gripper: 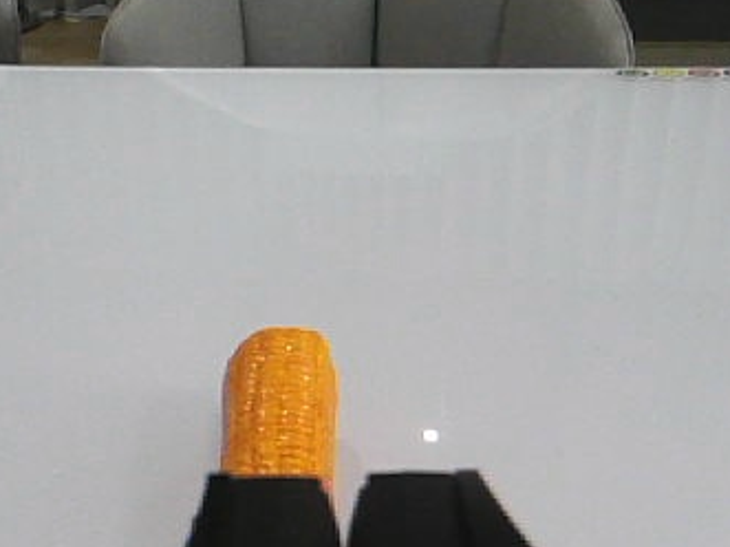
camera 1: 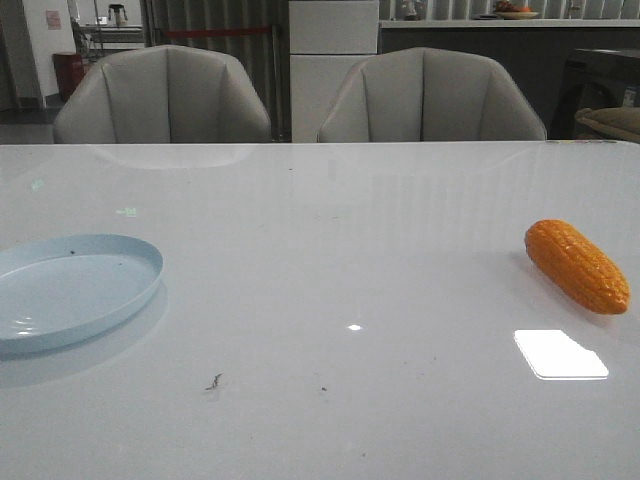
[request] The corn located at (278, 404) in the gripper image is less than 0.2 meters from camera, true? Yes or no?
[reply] No
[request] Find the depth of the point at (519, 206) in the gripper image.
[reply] Roughly 0.638 meters
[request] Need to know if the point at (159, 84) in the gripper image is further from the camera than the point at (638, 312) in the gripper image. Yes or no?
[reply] Yes
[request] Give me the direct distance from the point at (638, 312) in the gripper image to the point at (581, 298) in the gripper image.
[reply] Roughly 0.028 meters
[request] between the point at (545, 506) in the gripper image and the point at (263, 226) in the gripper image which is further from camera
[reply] The point at (263, 226) in the gripper image
